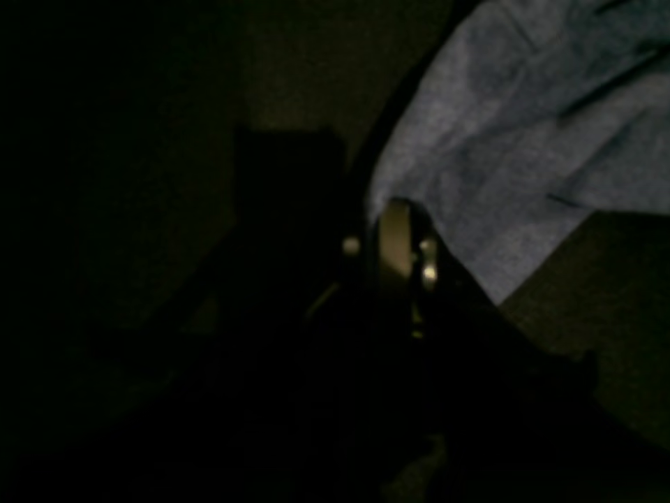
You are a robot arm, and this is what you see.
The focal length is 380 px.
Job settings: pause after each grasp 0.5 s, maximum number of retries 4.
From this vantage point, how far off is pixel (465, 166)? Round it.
4 inches
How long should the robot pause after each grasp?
It should pause for 0.5 s after each grasp.
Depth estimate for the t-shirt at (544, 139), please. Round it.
4 inches
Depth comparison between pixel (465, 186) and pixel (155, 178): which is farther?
pixel (155, 178)
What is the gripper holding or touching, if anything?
It seems to be touching the grey-blue cloth.
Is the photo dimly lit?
Yes, it's very dark.
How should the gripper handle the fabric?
Pinch it gently near an edge and lift slowly so it doesn't snag or slip.
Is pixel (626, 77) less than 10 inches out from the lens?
yes
